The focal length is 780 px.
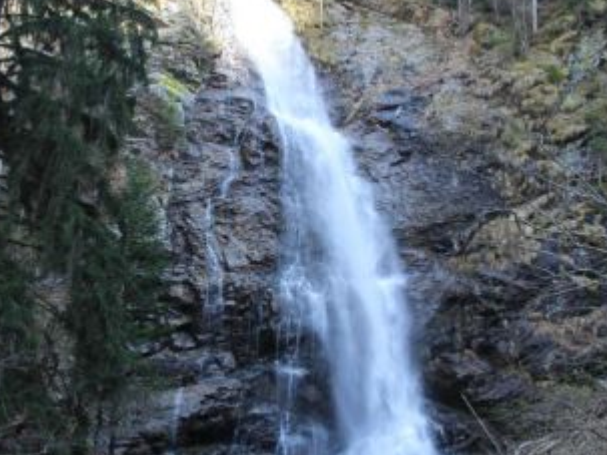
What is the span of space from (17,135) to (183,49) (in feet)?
60.7

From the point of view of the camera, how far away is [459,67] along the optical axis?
29.0 m

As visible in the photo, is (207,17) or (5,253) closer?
(5,253)

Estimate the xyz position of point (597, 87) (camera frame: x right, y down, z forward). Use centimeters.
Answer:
(927, -443, 2535)

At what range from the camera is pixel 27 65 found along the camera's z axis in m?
8.81

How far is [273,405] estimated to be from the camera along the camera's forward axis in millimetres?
17663

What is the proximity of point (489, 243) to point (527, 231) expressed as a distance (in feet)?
3.47

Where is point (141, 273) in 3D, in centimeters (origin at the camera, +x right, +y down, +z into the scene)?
(-277, 78, 1315)

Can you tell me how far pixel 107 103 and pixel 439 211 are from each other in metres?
15.4

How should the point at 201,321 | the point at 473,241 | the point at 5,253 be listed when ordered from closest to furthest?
1. the point at 5,253
2. the point at 201,321
3. the point at 473,241

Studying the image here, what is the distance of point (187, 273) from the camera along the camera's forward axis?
749 inches

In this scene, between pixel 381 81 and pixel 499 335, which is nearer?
pixel 499 335

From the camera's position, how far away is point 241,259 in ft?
64.9

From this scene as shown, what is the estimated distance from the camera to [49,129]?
8.41 m

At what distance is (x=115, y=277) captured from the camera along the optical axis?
8890mm

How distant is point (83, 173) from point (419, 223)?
1522cm

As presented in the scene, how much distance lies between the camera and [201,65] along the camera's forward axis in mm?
26327

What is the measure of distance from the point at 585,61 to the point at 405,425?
49.8 feet

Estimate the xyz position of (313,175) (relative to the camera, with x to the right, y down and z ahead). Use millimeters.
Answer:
(276, -1545, 23254)

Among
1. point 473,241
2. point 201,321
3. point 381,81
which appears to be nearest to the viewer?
point 201,321

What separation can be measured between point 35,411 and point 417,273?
14713mm

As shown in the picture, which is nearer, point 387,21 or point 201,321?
point 201,321

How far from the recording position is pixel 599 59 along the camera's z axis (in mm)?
26559
